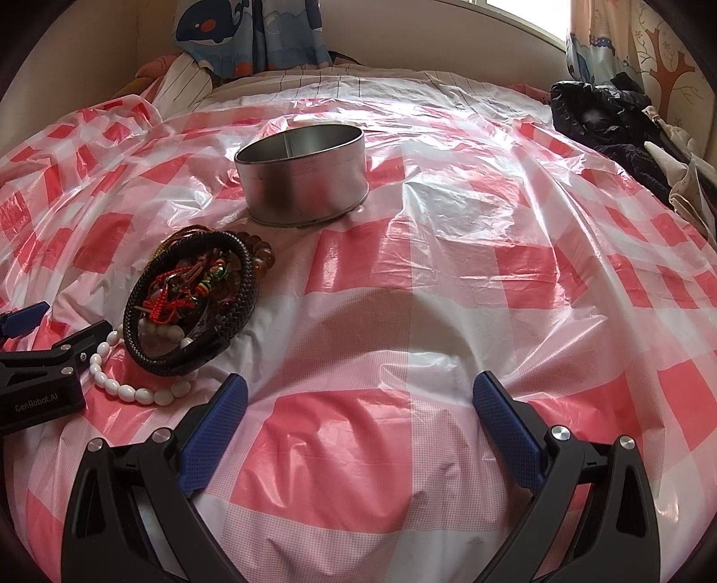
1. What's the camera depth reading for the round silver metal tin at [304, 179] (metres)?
Depth: 0.155 m.
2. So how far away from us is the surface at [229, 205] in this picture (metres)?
Maybe 0.203 m.
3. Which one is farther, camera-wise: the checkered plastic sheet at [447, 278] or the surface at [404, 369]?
I think the checkered plastic sheet at [447, 278].
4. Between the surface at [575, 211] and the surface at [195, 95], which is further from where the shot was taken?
The surface at [195, 95] sits farther back.
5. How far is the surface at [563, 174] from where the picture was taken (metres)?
About 0.252 m.
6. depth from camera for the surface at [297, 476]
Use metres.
The camera is 0.076 m from the surface at [297, 476].
